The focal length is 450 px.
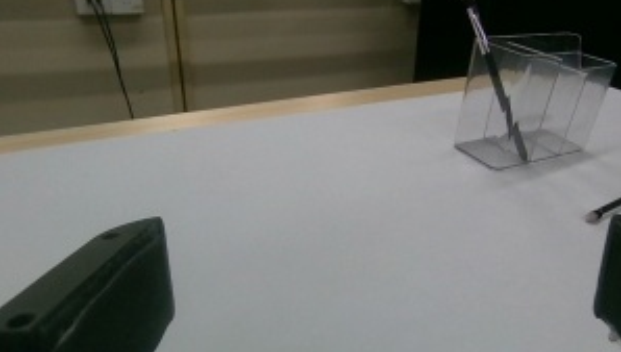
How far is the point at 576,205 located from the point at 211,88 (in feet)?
4.628

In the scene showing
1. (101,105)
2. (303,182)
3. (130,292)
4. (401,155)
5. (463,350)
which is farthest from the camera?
(101,105)

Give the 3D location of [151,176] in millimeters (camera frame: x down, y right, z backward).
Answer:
(1, -122, -357)

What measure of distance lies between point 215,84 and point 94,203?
1.333m

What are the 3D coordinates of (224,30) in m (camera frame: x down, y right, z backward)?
(-0.476, -0.280, -1.535)

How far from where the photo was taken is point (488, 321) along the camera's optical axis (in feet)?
0.757

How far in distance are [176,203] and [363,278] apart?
147 mm

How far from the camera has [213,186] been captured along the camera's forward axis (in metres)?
0.346

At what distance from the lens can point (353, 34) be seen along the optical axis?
1763mm

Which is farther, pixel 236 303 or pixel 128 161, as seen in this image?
pixel 128 161

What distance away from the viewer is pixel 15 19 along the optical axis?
1.240 m

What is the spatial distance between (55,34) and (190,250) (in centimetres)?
126.7

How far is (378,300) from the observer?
0.244 meters

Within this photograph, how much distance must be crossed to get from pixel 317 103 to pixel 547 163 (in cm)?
28.8

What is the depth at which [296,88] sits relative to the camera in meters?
1.748

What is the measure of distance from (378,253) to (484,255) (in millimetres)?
69

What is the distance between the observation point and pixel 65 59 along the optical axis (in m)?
1.333

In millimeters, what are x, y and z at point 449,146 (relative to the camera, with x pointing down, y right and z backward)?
(-28, 133, -427)

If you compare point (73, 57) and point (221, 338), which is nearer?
point (221, 338)

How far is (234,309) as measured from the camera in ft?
0.772

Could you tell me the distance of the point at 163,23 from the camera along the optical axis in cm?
143.8

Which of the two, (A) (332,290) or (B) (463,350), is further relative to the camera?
(A) (332,290)

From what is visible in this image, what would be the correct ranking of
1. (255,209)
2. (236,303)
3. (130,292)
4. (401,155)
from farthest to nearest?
1. (401,155)
2. (255,209)
3. (236,303)
4. (130,292)
